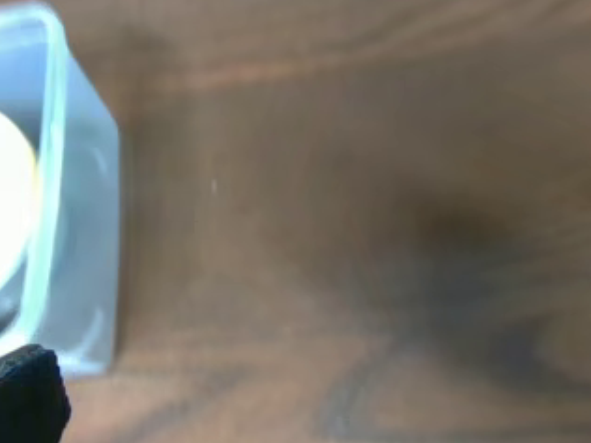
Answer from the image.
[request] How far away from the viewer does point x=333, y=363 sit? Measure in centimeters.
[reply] Seen from the camera, point x=333, y=363 lies at a depth of 31.6 centimeters.
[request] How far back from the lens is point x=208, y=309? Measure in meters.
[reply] Point x=208, y=309 lies at roughly 0.341 meters from the camera.
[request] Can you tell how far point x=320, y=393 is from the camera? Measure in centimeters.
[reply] In camera coordinates, point x=320, y=393 has a depth of 31.1 centimeters.
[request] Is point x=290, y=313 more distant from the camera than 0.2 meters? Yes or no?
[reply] yes
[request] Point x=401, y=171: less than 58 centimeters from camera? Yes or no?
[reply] yes
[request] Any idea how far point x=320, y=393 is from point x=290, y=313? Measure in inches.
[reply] The distance of point x=320, y=393 from point x=290, y=313 is about 1.8 inches.
